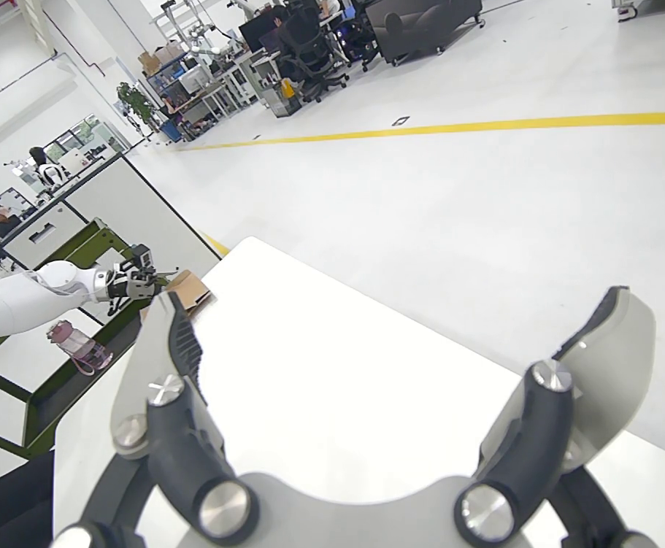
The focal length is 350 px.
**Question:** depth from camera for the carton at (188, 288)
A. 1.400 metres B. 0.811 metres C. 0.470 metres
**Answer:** B. 0.811 metres

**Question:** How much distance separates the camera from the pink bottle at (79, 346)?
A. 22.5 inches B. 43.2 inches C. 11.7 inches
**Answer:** B. 43.2 inches

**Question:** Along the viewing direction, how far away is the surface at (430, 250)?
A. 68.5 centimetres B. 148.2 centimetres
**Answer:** B. 148.2 centimetres

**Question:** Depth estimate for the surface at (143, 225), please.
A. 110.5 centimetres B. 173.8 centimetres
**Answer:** B. 173.8 centimetres

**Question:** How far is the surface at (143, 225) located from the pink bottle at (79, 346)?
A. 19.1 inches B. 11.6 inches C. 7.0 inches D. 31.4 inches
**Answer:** D. 31.4 inches

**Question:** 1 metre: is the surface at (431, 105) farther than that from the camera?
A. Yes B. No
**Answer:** A. Yes

